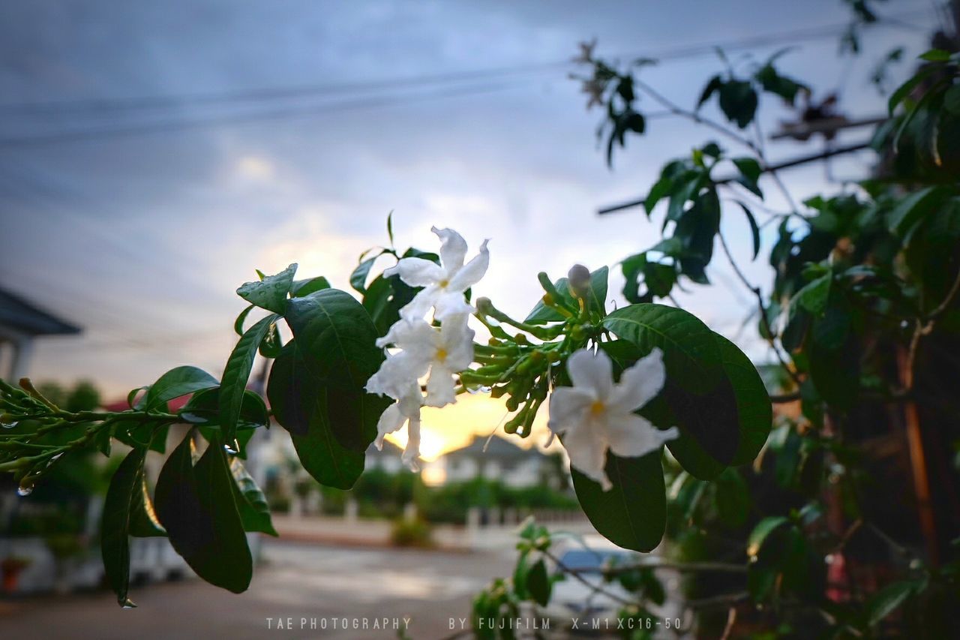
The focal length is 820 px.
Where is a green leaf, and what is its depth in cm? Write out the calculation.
Location: (685, 384)
Edge pixels: (649, 304), (722, 469)
Apparent size = √((722 - 649)² + (469 - 304)²) = 180 px
True size ≈ 6.8 cm
Depth = focal length × true size / apparent size = 820 × 6.8 / 180 = 31.0 cm
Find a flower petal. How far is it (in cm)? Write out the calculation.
Location: (636, 435)
Edge pixels: (607, 432), (678, 437)
Apparent size = √((678 - 607)² + (437 - 432)²) = 71 px
True size ≈ 2.2 cm
Depth = focal length × true size / apparent size = 820 × 2.2 / 71 = 25.4 cm
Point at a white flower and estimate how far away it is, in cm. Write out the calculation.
Location: (607, 411)
Edge pixels: (580, 471), (654, 349)
Apparent size = √((654 - 580)² + (471 - 349)²) = 143 px
True size ≈ 4.4 cm
Depth = focal length × true size / apparent size = 820 × 4.4 / 143 = 25.2 cm
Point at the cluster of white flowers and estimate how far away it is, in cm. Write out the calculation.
Location: (428, 338)
Edge pixels: (403, 459), (457, 232)
Apparent size = √((457 - 403)² + (459 - 232)²) = 233 px
True size ≈ 8.2 cm
Depth = focal length × true size / apparent size = 820 × 8.2 / 233 = 28.9 cm
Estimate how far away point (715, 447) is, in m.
0.31
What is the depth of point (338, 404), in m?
0.33
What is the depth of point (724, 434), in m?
0.31
